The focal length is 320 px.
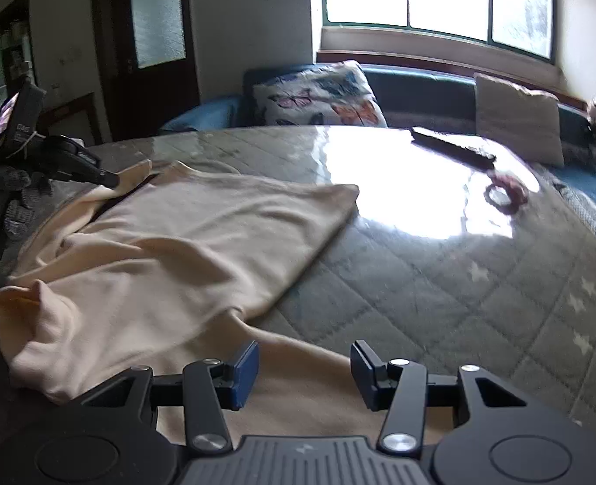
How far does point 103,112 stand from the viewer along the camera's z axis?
210.6 cm

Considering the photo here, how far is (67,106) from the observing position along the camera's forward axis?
72.49 inches

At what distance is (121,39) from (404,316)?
2.859m

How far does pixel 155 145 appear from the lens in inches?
24.06

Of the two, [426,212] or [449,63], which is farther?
[449,63]

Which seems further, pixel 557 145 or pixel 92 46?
pixel 92 46

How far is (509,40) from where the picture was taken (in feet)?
6.226

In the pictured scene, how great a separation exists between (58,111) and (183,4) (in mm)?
1173

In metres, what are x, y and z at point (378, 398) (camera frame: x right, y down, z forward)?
(0.024, 0.047, 0.089)

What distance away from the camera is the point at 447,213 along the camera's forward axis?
326 mm

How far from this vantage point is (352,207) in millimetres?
323

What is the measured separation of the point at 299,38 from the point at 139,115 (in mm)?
1420

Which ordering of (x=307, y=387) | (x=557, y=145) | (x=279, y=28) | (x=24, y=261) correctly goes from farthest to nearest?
1. (x=279, y=28)
2. (x=557, y=145)
3. (x=24, y=261)
4. (x=307, y=387)

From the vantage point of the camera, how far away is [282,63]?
181.4 cm

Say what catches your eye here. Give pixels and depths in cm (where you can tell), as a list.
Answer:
- cream garment [182, 246]: 26.7 cm
- grey quilted table cover [457, 299]: 22.1 cm
- pink ring [507, 194]
- dark remote [451, 147]: 49.1 cm

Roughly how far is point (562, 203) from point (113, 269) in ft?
1.844

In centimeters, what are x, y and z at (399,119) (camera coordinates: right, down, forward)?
(57.3, -71.1, 171.5)

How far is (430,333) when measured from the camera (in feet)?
0.647
